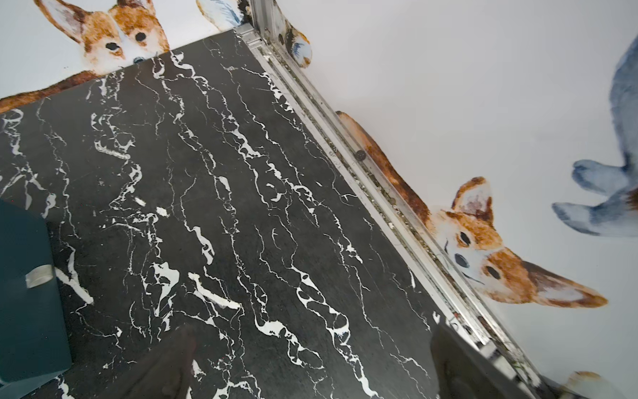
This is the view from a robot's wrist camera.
From the viewpoint of this photo, point [436, 256] is 14.1 inches away.
The distance separating point [135, 172] and point [215, 101] is roughly 6.1 inches.
Point [451, 285] lies at roughly 13.1 inches from the camera.
Along the camera's viewing axis, point [215, 101] is 15.4 inches out.
Judging by eye, point [135, 172] is 13.2 inches from the camera.
Looking at point [140, 175] and point [432, 371], the one further back is point [140, 175].
Seen from the camera, point [580, 303] lies at a depth of 9.0 inches.
